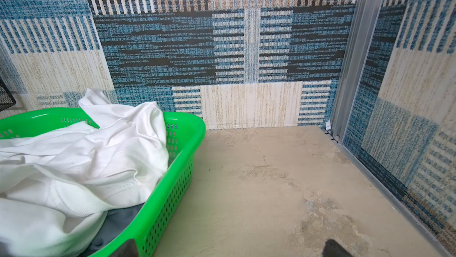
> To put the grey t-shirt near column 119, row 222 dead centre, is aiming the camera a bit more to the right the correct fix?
no
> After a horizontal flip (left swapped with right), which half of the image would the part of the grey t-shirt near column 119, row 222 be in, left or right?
right
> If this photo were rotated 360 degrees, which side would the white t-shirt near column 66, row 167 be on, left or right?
left
